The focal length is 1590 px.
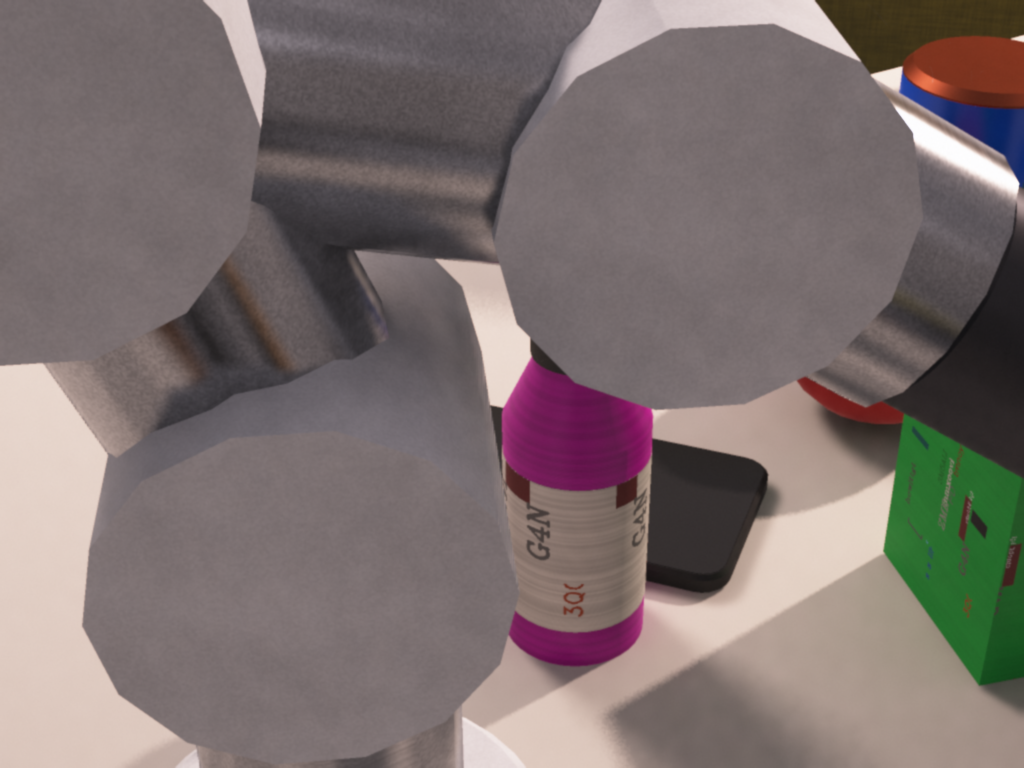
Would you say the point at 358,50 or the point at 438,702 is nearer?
the point at 358,50

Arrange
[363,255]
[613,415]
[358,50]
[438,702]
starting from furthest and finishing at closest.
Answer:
[613,415]
[363,255]
[438,702]
[358,50]

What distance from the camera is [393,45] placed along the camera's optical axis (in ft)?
0.961

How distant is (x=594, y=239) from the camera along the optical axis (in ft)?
1.035

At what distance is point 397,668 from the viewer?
0.328 metres

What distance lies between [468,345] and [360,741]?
91 millimetres

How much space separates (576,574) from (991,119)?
285 millimetres

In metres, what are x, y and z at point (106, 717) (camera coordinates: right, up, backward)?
(-0.129, -0.106, -0.506)

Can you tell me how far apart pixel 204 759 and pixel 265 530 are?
9.9 centimetres

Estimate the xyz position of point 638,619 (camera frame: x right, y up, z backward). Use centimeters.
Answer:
(4.2, -7.9, -53.1)

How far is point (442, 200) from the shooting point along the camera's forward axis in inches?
12.15

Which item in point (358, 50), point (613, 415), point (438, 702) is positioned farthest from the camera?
point (613, 415)

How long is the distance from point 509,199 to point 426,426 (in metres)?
0.047

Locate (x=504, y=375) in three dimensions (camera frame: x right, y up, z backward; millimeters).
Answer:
(-3, 4, -676)

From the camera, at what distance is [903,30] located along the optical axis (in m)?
2.793

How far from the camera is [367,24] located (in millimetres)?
291

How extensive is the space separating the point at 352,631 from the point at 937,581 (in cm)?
27.6

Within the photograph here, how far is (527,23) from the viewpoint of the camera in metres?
0.306

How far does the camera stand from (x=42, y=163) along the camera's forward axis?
26.1 centimetres

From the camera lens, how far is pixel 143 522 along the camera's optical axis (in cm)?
30.2

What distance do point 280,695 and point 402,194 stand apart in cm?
10.7

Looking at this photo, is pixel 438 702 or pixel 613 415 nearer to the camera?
pixel 438 702
